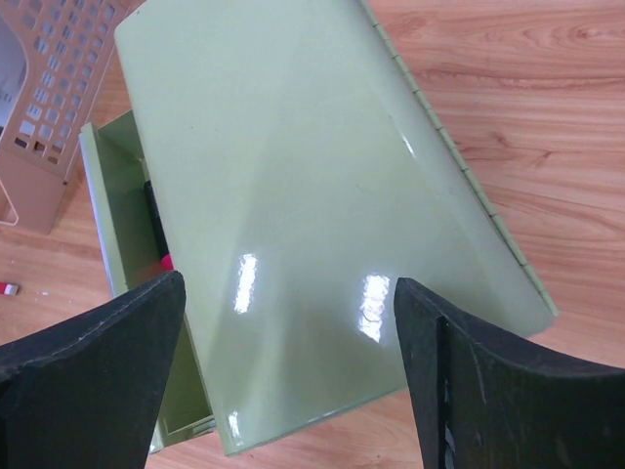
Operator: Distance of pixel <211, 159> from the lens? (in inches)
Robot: 8.7 inches.
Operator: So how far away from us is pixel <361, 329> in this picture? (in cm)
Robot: 17.1 centimeters.
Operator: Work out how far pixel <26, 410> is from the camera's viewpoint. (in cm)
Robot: 6.5 centimeters.
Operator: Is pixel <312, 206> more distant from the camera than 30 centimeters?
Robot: No.
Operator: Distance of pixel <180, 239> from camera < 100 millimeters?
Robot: No.
